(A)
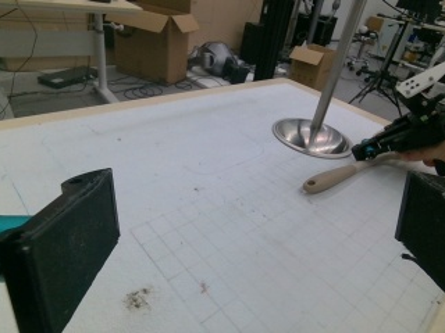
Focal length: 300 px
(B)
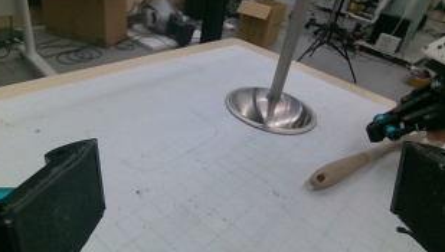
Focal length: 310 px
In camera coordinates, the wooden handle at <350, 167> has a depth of 385 millimetres.
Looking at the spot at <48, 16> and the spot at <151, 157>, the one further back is the spot at <48, 16>.
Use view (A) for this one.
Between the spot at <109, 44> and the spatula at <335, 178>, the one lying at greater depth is the spot at <109, 44>.
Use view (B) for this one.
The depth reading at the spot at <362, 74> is 2824 millimetres.
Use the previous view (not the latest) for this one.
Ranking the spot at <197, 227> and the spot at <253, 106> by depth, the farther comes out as the spot at <253, 106>.
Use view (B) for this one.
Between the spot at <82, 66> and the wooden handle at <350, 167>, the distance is 1836 millimetres.
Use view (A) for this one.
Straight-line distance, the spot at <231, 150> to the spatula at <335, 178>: 158 millimetres.
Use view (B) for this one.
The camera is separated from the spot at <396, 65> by 3252 millimetres.
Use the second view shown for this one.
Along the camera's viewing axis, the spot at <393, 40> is 3295 millimetres out.
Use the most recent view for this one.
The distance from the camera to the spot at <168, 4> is 2510 millimetres.
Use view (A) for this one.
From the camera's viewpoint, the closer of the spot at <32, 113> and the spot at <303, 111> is the spot at <303, 111>.
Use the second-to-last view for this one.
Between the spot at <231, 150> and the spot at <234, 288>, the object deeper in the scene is the spot at <231, 150>.
